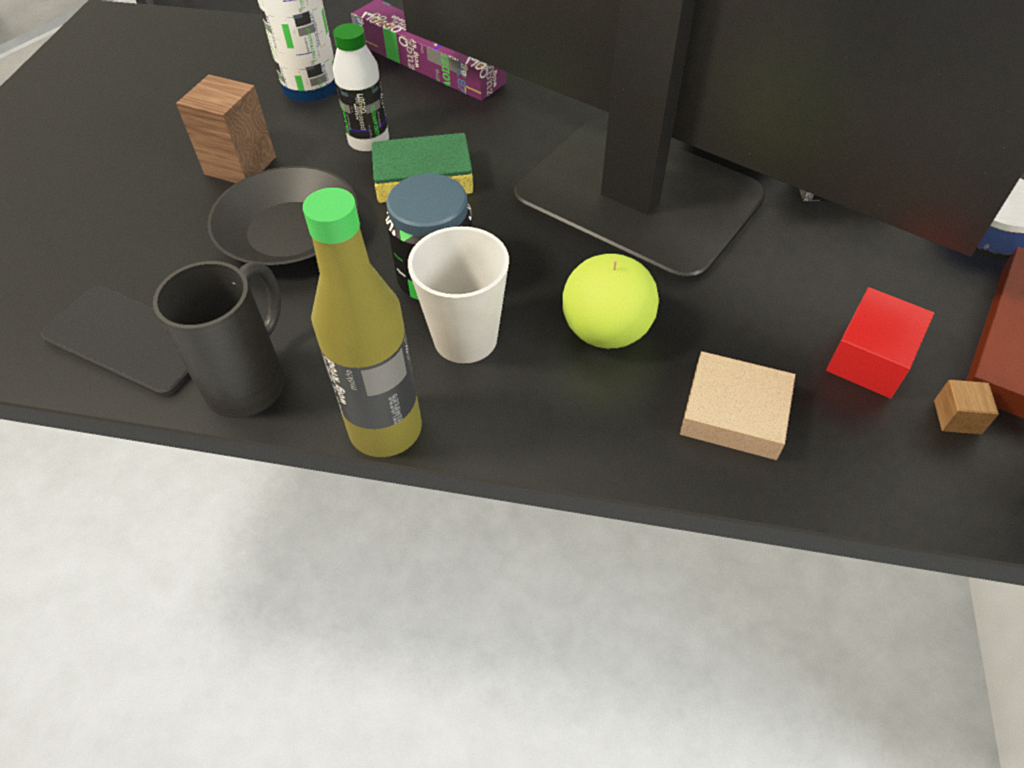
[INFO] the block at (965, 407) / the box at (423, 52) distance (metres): 0.69
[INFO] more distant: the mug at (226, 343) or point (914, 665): point (914, 665)
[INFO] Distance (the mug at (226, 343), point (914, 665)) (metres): 1.33
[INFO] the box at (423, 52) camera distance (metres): 0.92
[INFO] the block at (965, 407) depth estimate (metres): 0.61
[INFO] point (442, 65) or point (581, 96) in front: point (581, 96)
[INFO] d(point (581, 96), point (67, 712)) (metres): 1.33
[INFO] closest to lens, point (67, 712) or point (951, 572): point (951, 572)
